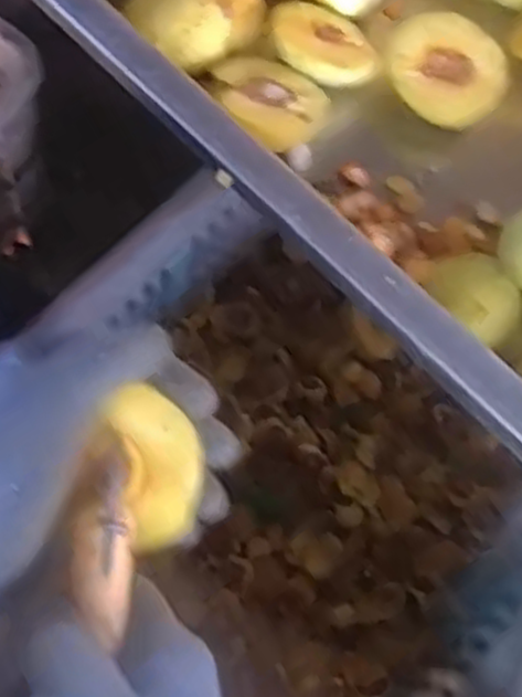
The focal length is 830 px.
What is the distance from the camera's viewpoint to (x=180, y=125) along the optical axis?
0.384m

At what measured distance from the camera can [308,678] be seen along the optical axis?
618 millimetres

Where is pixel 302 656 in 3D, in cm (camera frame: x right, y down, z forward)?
(2.6, 20.6, 62.1)

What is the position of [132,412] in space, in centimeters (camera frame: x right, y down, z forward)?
(-4.8, 2.3, 31.5)

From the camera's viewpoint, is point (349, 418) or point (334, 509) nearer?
point (334, 509)

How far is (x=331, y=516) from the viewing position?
0.669 meters

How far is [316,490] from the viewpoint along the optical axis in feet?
2.222

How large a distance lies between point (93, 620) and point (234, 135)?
0.212 meters

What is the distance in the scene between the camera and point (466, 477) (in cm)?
73.3

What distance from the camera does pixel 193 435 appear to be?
326 mm

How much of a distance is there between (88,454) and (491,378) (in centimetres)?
17.0

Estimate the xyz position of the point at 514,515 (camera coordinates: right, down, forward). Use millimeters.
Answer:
(193, 123, 696)

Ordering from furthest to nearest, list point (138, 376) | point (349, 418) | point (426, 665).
point (349, 418), point (426, 665), point (138, 376)

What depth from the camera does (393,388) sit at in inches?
30.44

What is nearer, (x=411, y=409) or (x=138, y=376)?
(x=138, y=376)

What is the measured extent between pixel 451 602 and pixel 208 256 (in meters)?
0.305

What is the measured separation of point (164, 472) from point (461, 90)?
10.00 inches

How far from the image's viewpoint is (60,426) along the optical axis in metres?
0.298

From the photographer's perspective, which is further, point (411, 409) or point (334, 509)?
point (411, 409)

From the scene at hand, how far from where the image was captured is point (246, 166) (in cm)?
37.7

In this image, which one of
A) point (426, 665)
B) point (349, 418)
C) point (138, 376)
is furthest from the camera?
point (349, 418)

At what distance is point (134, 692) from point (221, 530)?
1.262ft

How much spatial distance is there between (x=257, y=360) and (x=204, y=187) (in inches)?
8.97
